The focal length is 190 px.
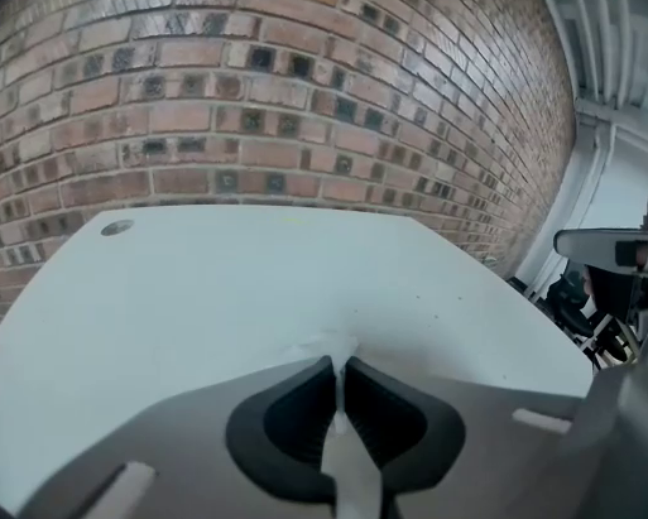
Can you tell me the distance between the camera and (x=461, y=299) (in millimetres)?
233

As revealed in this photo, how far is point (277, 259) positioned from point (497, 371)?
284 millimetres

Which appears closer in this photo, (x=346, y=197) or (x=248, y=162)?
(x=248, y=162)

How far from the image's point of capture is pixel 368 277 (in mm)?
241

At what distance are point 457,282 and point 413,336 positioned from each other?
0.17 metres

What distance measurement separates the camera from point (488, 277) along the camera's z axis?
0.31 meters

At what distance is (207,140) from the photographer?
0.30 metres

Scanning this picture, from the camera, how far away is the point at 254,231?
0.29 meters

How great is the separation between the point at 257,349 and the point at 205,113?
394 millimetres

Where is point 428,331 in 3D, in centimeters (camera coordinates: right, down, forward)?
(10.9, 7.6, 17.5)

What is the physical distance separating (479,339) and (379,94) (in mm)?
509

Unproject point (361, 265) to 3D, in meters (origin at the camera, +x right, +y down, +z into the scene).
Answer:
(0.053, 0.009, 0.264)

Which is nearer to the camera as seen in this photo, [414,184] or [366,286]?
[366,286]

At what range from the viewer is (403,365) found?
143 mm

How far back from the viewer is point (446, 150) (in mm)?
495

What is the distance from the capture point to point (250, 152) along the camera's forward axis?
1.111ft

